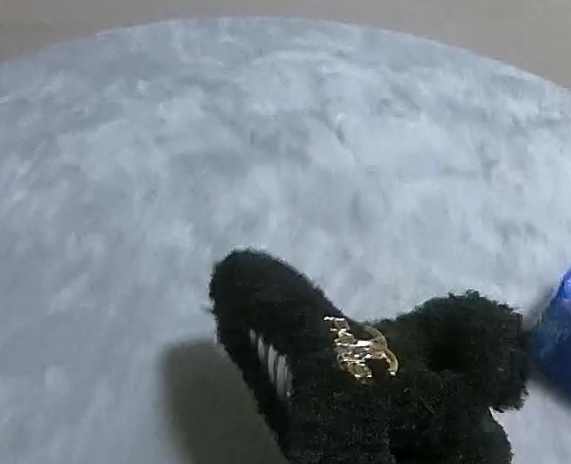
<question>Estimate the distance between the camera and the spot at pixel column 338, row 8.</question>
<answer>84.6 centimeters.</answer>
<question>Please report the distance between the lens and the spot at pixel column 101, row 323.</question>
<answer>23.1 centimeters from the camera.</answer>
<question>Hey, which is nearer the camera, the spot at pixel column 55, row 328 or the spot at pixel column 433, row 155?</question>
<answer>Closer: the spot at pixel column 55, row 328</answer>
